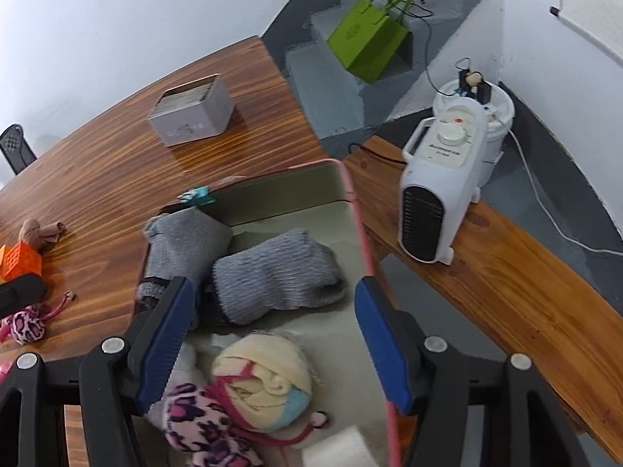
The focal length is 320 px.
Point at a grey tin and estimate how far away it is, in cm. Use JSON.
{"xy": [193, 113], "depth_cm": 40.8}
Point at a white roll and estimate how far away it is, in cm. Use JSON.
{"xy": [342, 460], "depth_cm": 12.7}
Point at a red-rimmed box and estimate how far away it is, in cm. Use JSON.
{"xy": [331, 231], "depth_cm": 27.1}
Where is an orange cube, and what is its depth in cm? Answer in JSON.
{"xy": [18, 259], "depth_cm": 35.4}
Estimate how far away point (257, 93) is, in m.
0.477
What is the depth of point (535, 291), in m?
0.401
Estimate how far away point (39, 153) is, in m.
2.038
